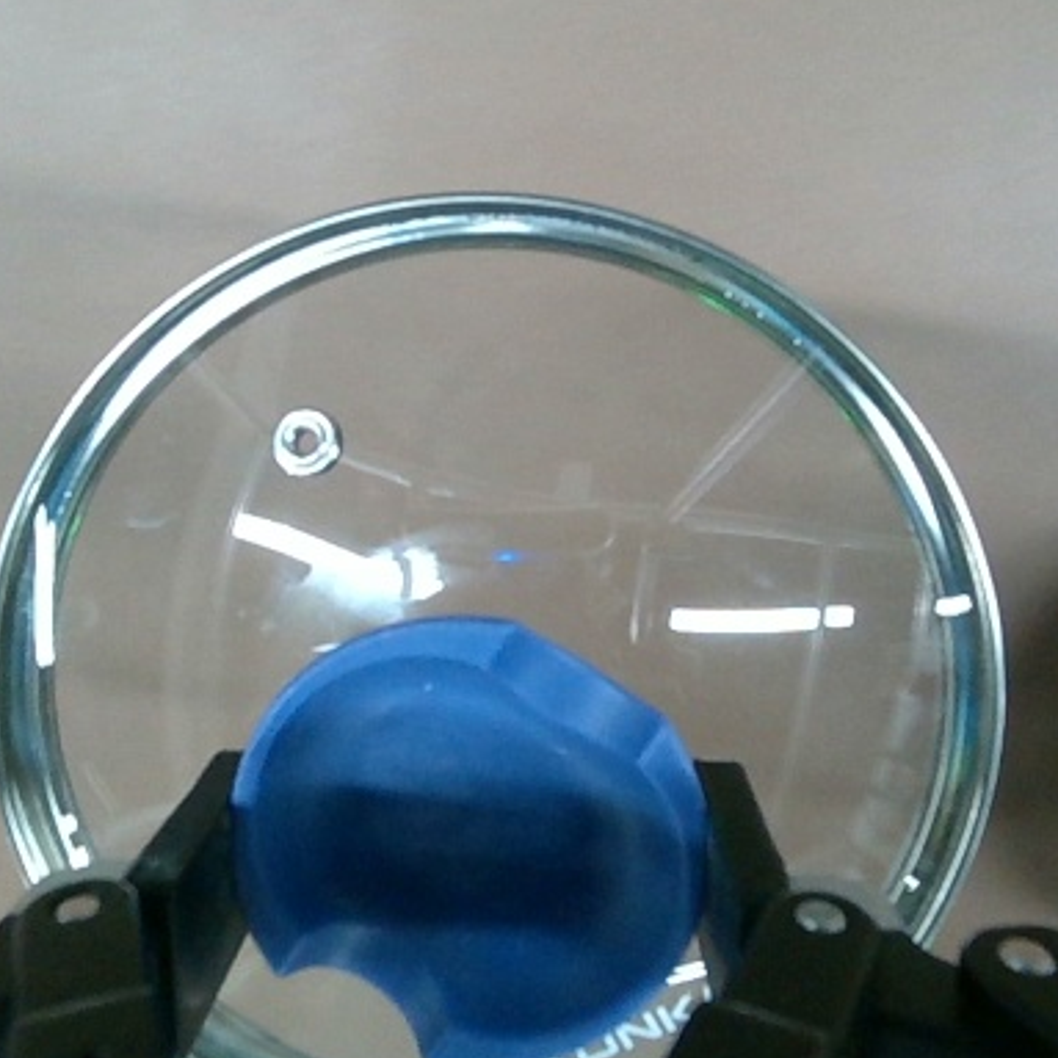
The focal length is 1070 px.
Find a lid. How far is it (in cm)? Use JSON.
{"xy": [540, 412], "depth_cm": 35.9}
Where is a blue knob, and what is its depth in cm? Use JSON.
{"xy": [470, 830], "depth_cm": 13.3}
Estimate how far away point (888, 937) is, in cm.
11.1
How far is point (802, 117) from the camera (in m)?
0.36
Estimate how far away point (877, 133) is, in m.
0.36
